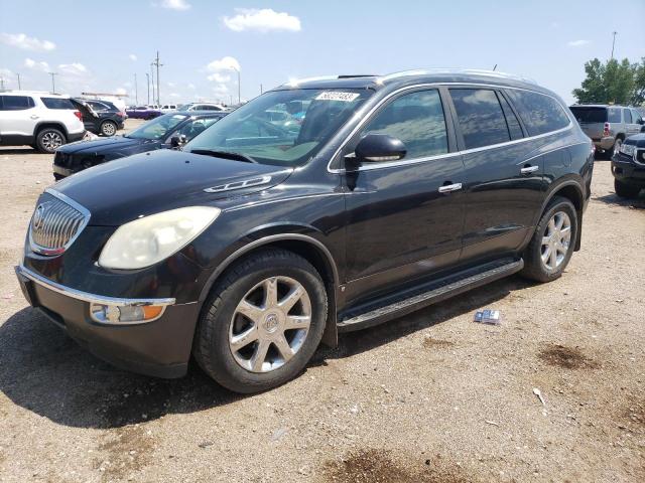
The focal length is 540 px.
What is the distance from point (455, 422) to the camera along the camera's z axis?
9.51ft

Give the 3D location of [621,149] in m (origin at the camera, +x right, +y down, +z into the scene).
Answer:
(5.51, -1.70, 9.88)

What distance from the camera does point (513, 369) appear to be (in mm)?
3504

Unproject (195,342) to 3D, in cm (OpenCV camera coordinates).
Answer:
(-67, 53, 282)

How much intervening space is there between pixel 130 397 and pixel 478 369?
215cm

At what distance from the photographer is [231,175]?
9.97 ft

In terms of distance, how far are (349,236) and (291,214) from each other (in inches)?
17.7

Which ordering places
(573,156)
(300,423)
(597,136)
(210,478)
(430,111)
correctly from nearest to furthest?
(210,478) → (300,423) → (430,111) → (573,156) → (597,136)

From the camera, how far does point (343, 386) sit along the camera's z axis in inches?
127

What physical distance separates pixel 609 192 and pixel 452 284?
8935 mm

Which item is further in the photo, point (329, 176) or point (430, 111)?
point (430, 111)

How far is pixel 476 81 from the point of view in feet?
14.0

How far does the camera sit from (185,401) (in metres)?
3.01

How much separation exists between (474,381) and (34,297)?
2638mm

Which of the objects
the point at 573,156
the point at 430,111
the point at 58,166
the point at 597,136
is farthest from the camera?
the point at 597,136

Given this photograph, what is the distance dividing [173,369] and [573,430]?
2139mm

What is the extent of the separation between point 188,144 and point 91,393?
1.93 m

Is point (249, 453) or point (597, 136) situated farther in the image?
point (597, 136)

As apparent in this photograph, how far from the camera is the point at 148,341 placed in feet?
8.71

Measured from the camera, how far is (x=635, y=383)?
132 inches

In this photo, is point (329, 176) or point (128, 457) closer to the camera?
point (128, 457)

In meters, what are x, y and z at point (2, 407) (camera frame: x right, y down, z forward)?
(-1.73, 0.90, 2.90)

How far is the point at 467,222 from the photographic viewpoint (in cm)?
401
